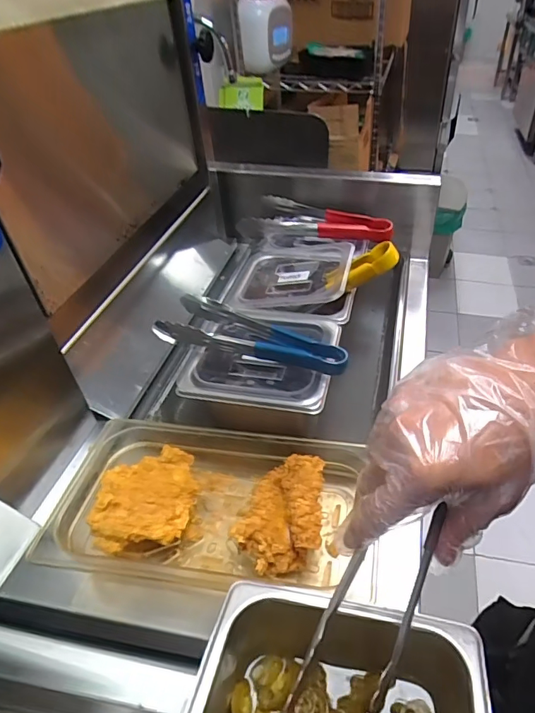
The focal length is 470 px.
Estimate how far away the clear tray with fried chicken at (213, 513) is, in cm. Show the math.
Edge pixels: (36, 539), (342, 573)
True size ≈ 32.8 cm
Size in pixels = √((342 - 36)² + (573 - 539)²) = 308 px
Distance from the camera = focal length × true size / size in pixels = 470 × 32.8 / 308 = 50.1 cm
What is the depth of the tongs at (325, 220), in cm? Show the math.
Edge pixels: (238, 223), (393, 229)
True size ≈ 26.5 cm
Size in pixels = √((393 - 238)² + (229 - 223)²) = 155 px
Distance from the camera = focal length × true size / size in pixels = 470 × 26.5 / 155 = 80.4 cm
